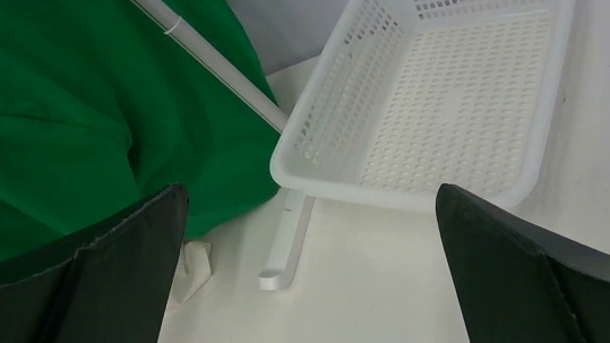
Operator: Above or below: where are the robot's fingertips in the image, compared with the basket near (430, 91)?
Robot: below
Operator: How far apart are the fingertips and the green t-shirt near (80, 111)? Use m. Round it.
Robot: 0.32 meters
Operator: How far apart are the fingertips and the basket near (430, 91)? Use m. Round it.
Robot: 0.43 meters
